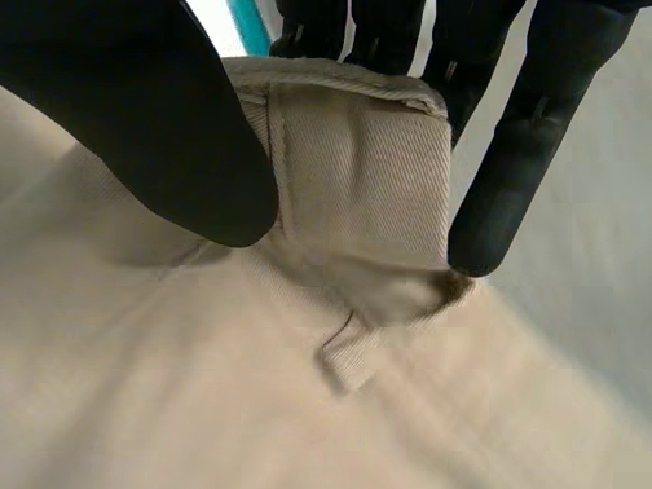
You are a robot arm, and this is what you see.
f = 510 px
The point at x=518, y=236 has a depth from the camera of 69 centimetres.
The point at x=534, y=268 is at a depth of 66 centimetres.
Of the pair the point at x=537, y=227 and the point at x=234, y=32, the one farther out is the point at x=537, y=227.
